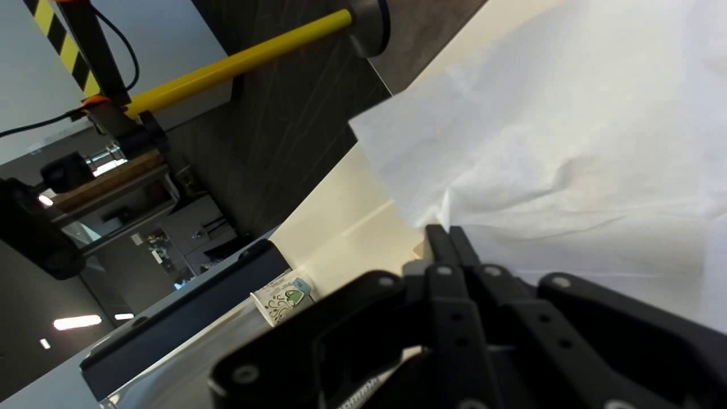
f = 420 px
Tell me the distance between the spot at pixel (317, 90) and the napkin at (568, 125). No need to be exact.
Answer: The actual distance between the spot at pixel (317, 90) and the napkin at (568, 125) is close to 92 inches.
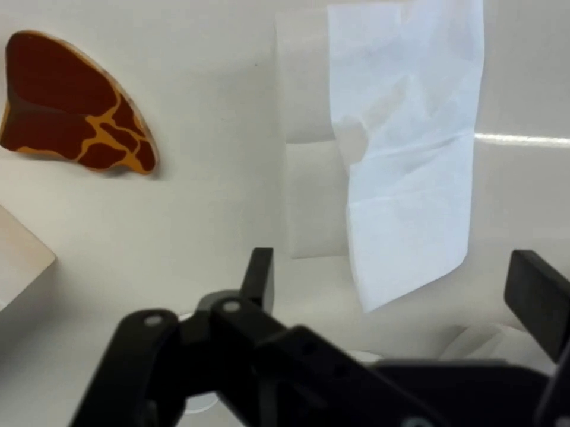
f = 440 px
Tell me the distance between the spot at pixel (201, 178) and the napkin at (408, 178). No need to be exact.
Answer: The actual distance between the spot at pixel (201, 178) and the napkin at (408, 178) is close to 5 inches.
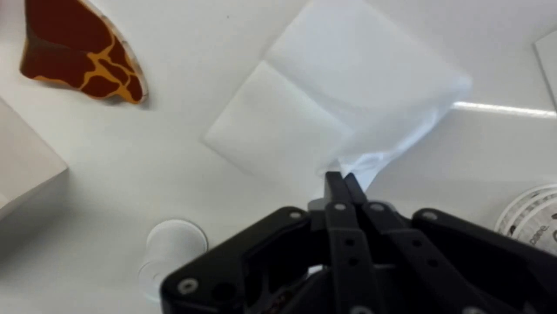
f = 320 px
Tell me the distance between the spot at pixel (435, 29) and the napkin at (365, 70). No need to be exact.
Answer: The actual distance between the spot at pixel (435, 29) and the napkin at (365, 70) is close to 2 inches.
